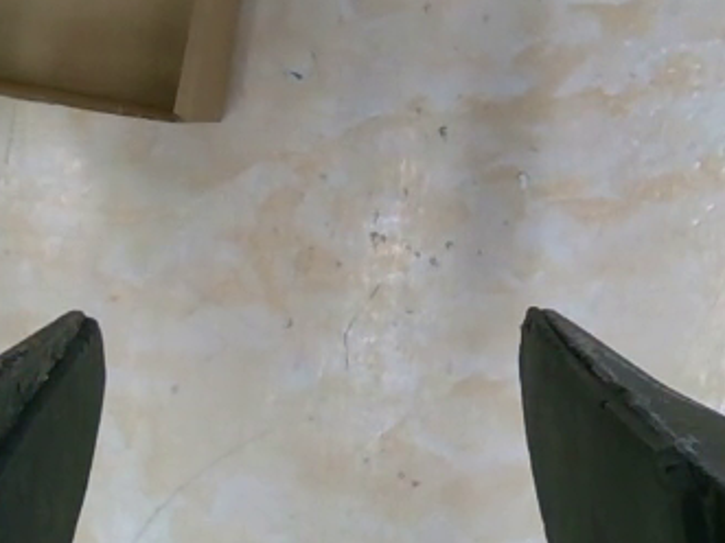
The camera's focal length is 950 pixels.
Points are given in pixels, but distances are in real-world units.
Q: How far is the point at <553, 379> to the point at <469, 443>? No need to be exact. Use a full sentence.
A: The distance of the point at <553, 379> from the point at <469, 443> is about 20cm.
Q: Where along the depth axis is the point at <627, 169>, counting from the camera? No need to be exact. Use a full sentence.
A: From where the picture was taken, the point at <627, 169> is about 30cm away.
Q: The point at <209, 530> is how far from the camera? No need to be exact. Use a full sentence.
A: Along the camera's viewing axis, the point at <209, 530> is 35cm out.
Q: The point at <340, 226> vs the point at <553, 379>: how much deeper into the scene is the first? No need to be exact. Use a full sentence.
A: Taking the point at <553, 379> as the reference, the point at <340, 226> is farther away by 19cm.
